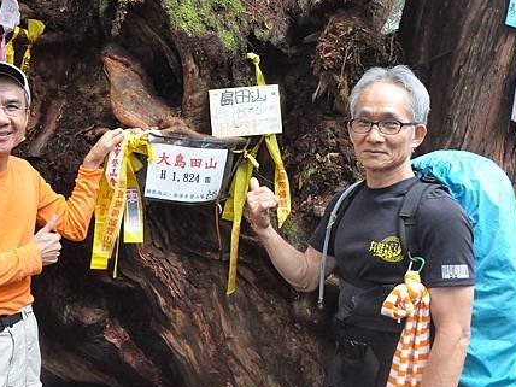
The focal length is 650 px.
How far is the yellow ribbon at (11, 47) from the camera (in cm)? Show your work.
Opposite edges: (16, 26), (9, 63)
Actual span ≈ 18.6 cm
Apparent span = sqrt((16 - 9)^2 + (63 - 26)^2) = 38 px
Distance from the camera = focal length * actual span / apparent span = 650 * 18.6 / 38 = 318.2 cm
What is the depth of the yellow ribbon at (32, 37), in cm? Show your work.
Opposite edges: (35, 19), (26, 71)
Actual span ≈ 27.6 cm
Apparent span = sqrt((35 - 26)^2 + (71 - 19)^2) = 53 px
Distance from the camera = focal length * actual span / apparent span = 650 * 27.6 / 53 = 338.5 cm
